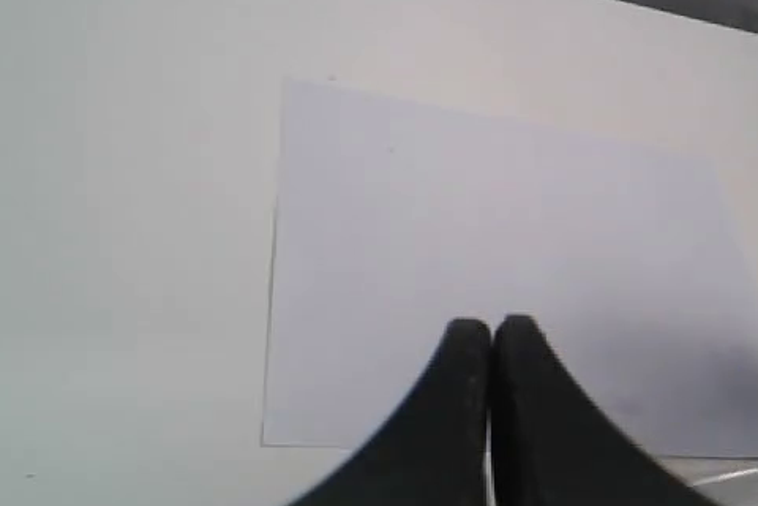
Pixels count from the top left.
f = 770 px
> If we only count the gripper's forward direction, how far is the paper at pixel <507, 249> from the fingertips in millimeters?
approximately 331 millimetres
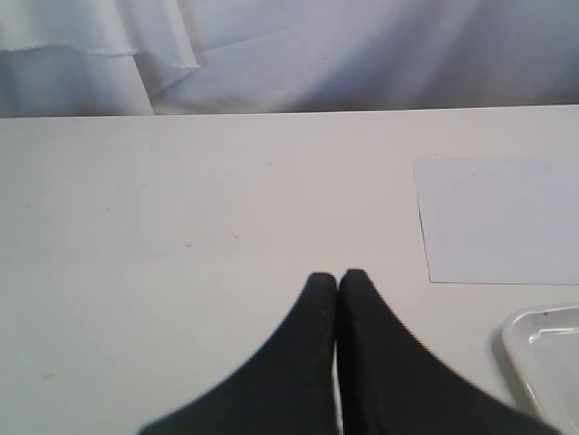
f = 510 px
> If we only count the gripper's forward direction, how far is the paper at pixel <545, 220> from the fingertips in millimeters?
approximately 349 millimetres
